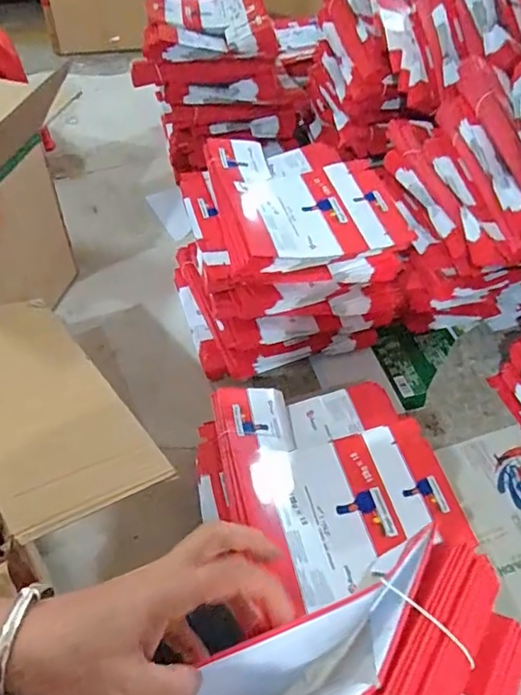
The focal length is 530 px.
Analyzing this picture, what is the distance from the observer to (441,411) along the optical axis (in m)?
1.051

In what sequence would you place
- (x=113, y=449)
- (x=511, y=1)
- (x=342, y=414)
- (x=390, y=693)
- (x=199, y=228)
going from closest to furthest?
(x=390, y=693) → (x=113, y=449) → (x=342, y=414) → (x=199, y=228) → (x=511, y=1)

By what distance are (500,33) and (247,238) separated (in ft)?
2.173

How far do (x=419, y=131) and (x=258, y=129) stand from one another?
47.9 cm

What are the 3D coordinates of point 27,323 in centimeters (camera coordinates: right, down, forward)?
(-32.7, -3.3, 74.7)

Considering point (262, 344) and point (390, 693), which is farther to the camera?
point (262, 344)

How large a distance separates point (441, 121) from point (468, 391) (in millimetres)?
539

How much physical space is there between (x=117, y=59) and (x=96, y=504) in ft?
7.140

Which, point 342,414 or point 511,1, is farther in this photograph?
point 511,1

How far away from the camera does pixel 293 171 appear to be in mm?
1076

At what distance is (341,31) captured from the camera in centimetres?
138.0

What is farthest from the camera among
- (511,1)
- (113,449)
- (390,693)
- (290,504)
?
(511,1)

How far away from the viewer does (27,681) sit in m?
0.248

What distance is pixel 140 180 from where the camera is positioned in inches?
61.97

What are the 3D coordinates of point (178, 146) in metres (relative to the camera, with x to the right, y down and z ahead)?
(-0.231, -0.563, 1.492)

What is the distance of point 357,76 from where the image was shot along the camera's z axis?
128.7 centimetres

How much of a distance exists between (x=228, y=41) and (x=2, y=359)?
101.6 cm

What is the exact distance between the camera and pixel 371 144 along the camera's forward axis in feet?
4.633

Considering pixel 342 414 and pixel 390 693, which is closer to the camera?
pixel 390 693

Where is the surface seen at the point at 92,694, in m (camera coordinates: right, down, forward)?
(-0.080, 0.165, 0.253)

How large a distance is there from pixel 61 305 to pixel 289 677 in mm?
1041

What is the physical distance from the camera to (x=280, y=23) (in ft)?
6.243

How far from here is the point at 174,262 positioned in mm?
1232
